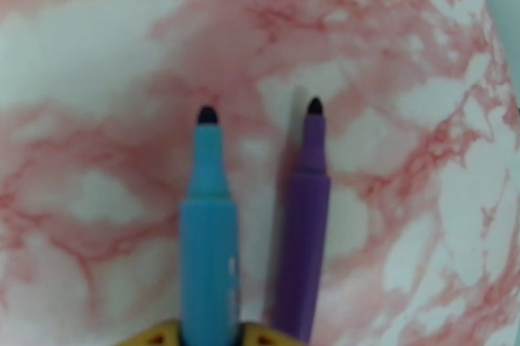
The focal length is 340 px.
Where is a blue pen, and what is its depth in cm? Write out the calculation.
Pixel: (208, 218)
Endpoints: (180, 270), (239, 269)
Size in the image = √((239 − 180)² + (270 − 269)²) = 59 px
Real size ≈ 1.4 cm
Distance from the camera = focal length × real size ÷ size in the image = 340 × 1.4 ÷ 59 = 8.1 cm
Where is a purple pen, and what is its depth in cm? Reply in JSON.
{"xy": [305, 208], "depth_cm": 10.5}
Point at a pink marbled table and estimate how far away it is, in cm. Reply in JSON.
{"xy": [33, 144], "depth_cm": 9.9}
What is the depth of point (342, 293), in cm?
12.2
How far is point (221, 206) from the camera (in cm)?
7.8
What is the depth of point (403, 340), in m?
0.131
